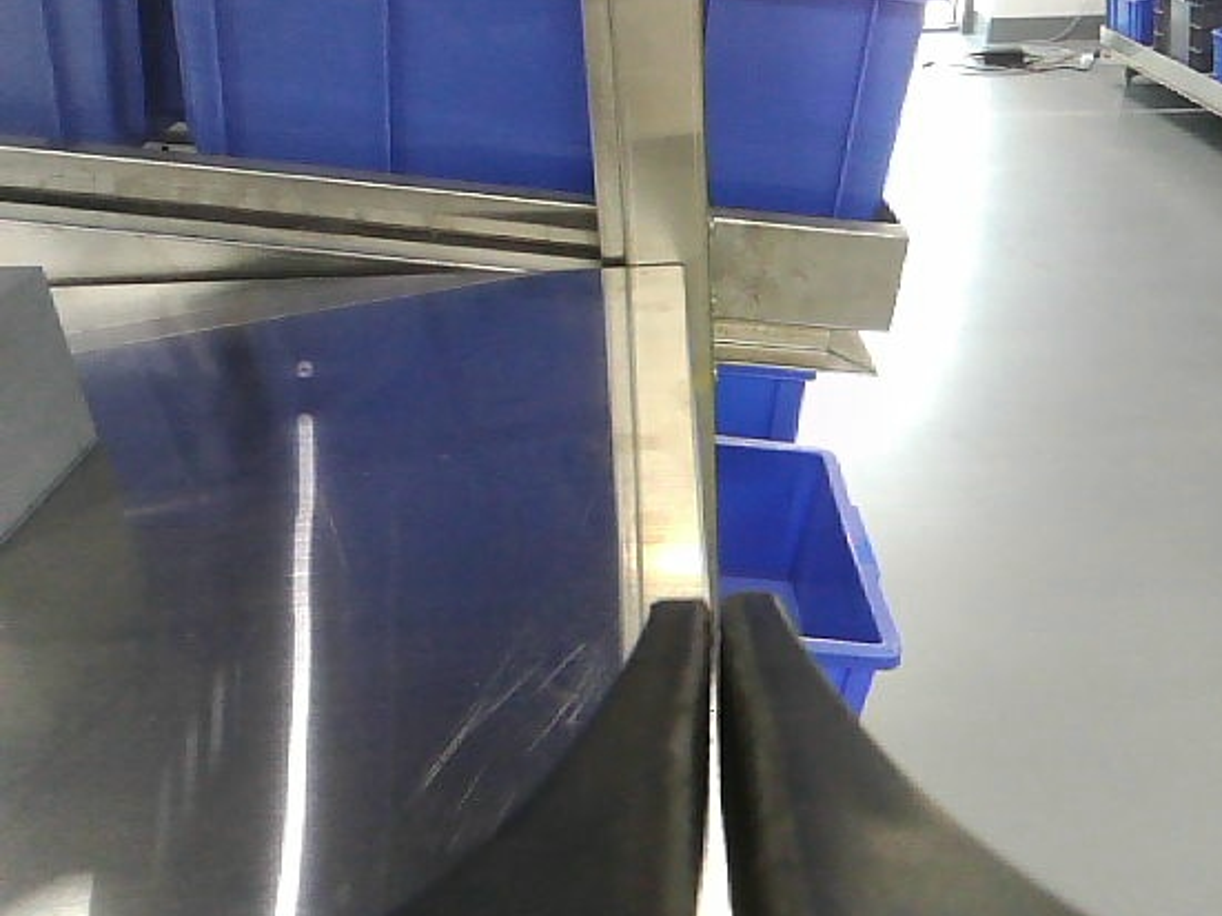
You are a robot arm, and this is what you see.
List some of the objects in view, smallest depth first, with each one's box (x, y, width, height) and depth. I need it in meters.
metal shelf: [0, 144, 907, 186], 0.646 m
blue plastic bin: [716, 439, 187, 273], 1.279 m

